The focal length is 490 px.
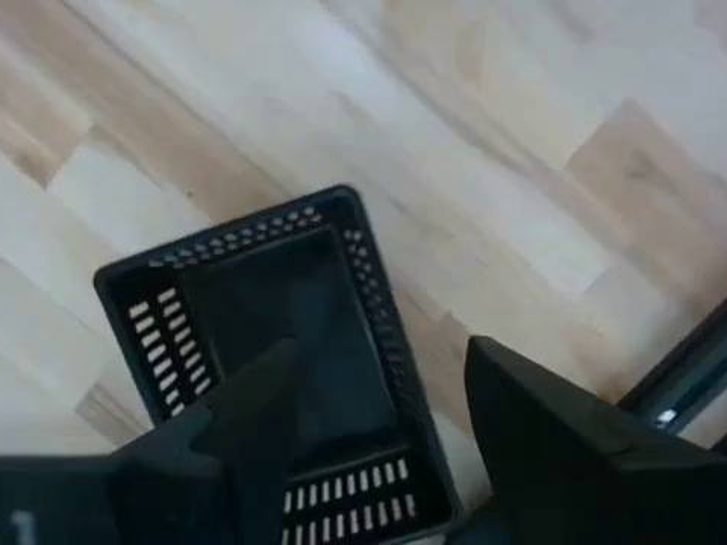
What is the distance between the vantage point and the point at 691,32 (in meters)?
0.234

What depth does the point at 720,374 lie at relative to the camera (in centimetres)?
25.2

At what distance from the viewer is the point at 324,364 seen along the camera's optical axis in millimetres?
260

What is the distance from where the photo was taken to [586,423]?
69 millimetres

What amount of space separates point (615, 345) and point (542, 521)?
0.693ft

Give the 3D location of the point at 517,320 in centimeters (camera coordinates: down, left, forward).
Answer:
(2.5, -7.9, 25.8)

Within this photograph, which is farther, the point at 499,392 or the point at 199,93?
the point at 199,93

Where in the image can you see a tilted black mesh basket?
[285,302]

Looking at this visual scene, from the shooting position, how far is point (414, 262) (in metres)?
0.252

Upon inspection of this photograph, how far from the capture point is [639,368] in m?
0.263

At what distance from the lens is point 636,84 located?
238 mm

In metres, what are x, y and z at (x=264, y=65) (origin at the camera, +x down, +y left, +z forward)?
(-0.099, 0.048, 0.234)

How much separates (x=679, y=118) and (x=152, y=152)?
0.256 m

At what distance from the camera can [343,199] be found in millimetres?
194

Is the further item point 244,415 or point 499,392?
point 499,392

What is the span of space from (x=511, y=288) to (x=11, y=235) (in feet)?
0.857

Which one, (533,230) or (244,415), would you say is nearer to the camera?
(244,415)

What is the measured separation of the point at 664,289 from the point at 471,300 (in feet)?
0.317
